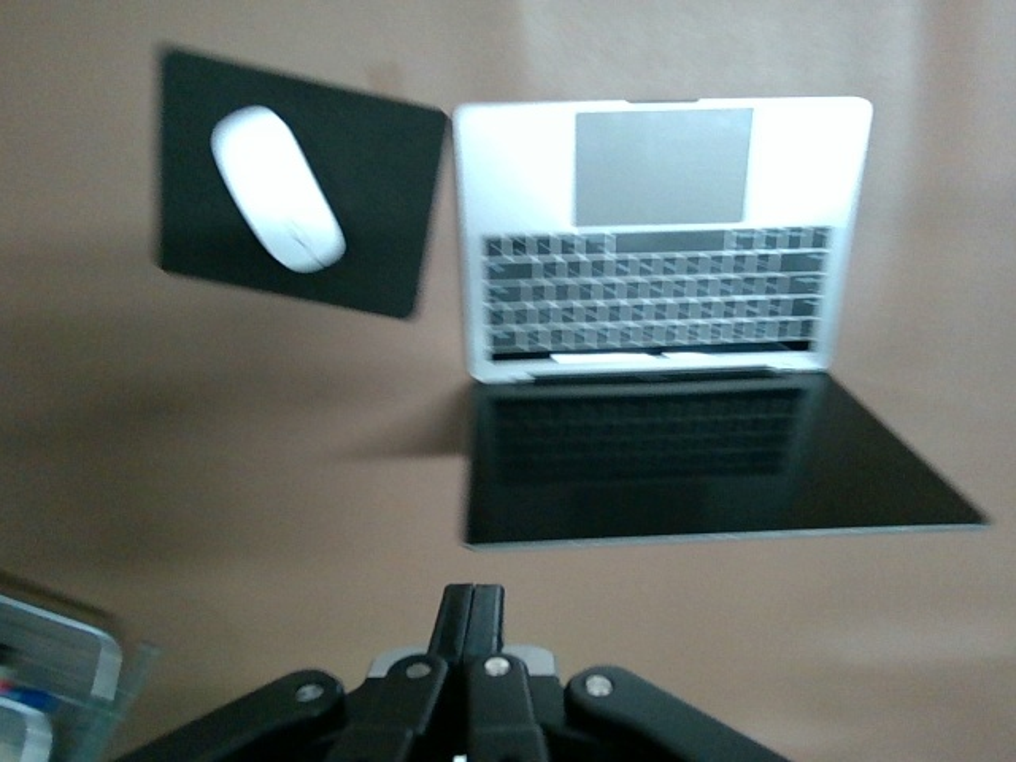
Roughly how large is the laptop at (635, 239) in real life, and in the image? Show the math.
True size: about 30.5 cm
Edges: (461, 243), (850, 236)
Apparent size = sqrt((850 - 461)^2 + (243 - 236)^2) = 389 px
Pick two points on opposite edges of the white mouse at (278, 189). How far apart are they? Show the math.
True size: about 5.7 cm
Edges: (240, 209), (311, 174)
Apparent size = sqrt((311 - 240)^2 + (209 - 174)^2) = 79 px
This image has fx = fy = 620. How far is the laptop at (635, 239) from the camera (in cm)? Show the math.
Distance from the camera = focal length * true size / apparent size = 620 * 30.5 / 389 = 48.6 cm
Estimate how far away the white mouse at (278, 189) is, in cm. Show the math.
Distance from the camera = focal length * true size / apparent size = 620 * 5.7 / 79 = 44.7 cm
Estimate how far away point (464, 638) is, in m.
0.131
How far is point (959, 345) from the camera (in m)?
0.521
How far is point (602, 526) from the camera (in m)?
0.350
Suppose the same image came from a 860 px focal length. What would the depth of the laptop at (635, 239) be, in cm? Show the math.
Distance from the camera = focal length * true size / apparent size = 860 * 30.5 / 389 = 67.4 cm
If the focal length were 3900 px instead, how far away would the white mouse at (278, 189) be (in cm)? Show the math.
Distance from the camera = focal length * true size / apparent size = 3900 * 5.7 / 79 = 281.4 cm
